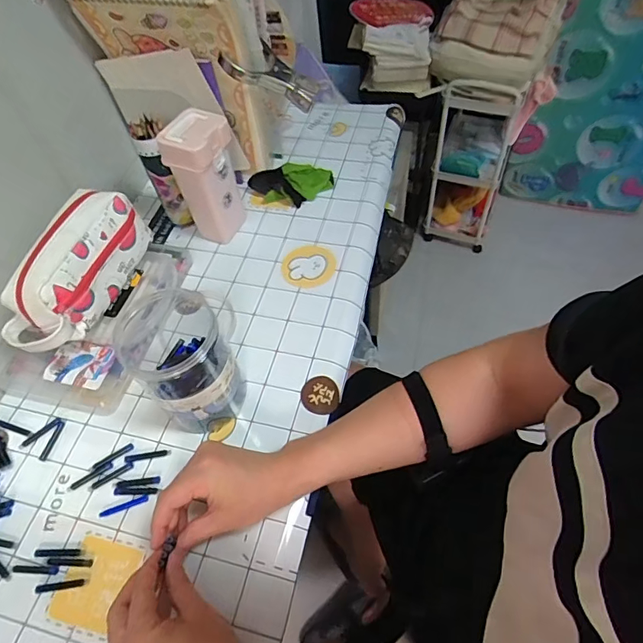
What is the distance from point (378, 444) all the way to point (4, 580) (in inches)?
15.76

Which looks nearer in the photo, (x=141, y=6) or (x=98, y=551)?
(x=98, y=551)

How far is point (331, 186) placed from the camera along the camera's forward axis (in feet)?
2.492

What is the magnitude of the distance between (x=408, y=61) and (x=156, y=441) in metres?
1.199

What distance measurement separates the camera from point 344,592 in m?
1.071

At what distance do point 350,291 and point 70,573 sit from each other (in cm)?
45.7

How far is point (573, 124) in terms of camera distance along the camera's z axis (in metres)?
1.491

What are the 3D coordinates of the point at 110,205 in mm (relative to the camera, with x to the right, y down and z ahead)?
(-264, -145, 565)

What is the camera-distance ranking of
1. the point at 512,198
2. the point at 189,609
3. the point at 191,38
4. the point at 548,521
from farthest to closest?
the point at 512,198 > the point at 191,38 > the point at 189,609 > the point at 548,521

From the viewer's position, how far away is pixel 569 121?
1501mm

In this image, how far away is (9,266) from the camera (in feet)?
1.860

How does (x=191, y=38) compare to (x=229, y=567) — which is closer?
(x=229, y=567)

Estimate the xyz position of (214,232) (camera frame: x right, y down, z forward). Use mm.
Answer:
(-167, -138, 704)

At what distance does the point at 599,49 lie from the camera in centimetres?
136.8

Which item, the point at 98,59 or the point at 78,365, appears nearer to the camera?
the point at 78,365

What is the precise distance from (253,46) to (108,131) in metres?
0.262

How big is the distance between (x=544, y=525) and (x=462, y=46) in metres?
1.234

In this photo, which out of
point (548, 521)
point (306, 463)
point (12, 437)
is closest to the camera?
point (548, 521)

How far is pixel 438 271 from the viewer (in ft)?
5.404

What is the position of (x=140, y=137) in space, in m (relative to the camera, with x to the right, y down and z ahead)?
(-0.244, -0.247, 0.608)

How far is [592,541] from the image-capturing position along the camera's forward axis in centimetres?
26.9

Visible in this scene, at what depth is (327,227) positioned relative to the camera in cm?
71.5

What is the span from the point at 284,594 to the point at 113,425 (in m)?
0.277
